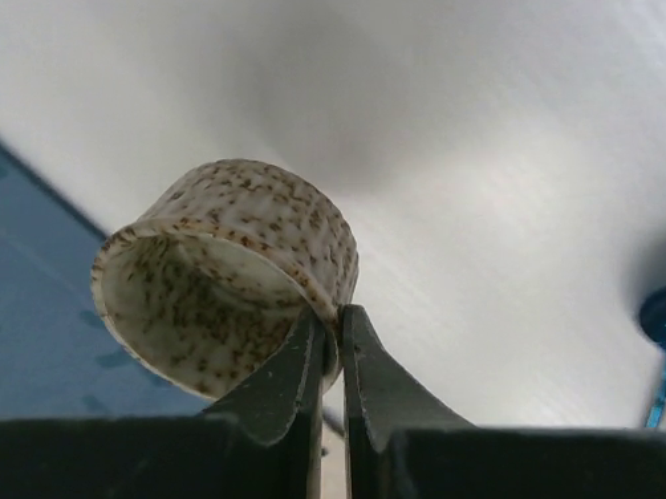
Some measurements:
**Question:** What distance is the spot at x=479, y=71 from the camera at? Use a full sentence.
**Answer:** Seen from the camera, the spot at x=479, y=71 lies at a depth of 15.9 centimeters.

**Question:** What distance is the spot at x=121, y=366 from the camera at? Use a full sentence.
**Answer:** Seen from the camera, the spot at x=121, y=366 lies at a depth of 30.7 centimeters.

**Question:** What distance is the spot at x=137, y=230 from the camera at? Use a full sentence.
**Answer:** Seen from the camera, the spot at x=137, y=230 lies at a depth of 12.1 centimeters.

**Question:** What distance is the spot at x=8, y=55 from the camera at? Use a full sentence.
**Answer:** Seen from the camera, the spot at x=8, y=55 lies at a depth of 20.5 centimeters.

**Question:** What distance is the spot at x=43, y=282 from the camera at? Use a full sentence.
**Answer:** Seen from the camera, the spot at x=43, y=282 lies at a depth of 28.2 centimeters.

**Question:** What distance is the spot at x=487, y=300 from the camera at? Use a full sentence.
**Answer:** Seen from the camera, the spot at x=487, y=300 lies at a depth of 20.7 centimeters.

